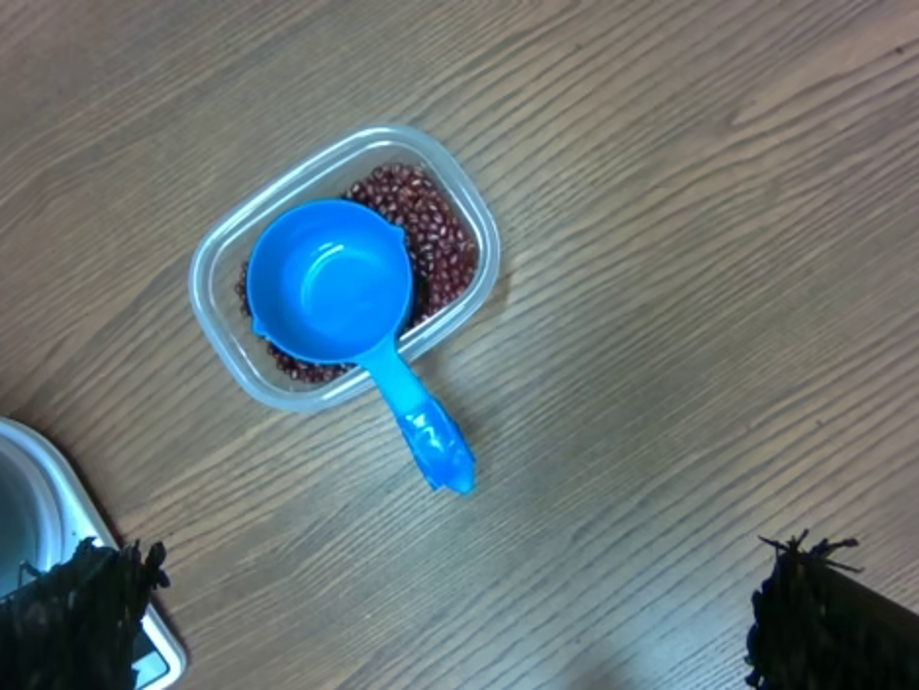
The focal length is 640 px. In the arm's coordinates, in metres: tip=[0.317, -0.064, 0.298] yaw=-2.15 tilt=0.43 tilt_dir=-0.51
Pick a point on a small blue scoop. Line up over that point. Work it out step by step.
Small blue scoop: at (328, 285)
Where the gripper would land: (476, 407)
Offset right in the picture ≈ -0.088 m
Offset up in the picture ≈ 0.073 m
Picture right, in the arm's axes = (cos(yaw), sin(yaw)) = (cos(-2.15), sin(-2.15)) = (-0.547, -0.837)
Picture up, in the arm's axes = (-sin(yaw), cos(yaw)) = (0.837, -0.547)
Move = offset right * picture right + offset up * picture up = -0.088 * (-0.547, -0.837) + 0.073 * (0.837, -0.547) = (0.109, 0.034) m
New position = tip + move = (0.317, -0.064) + (0.109, 0.034) = (0.426, -0.030) m
Distance to move = sqrt(0.109^2 + 0.034^2) = 0.114 m
Lined up before moving (within 0.02 m)? 0.114 >= 0.02, so no
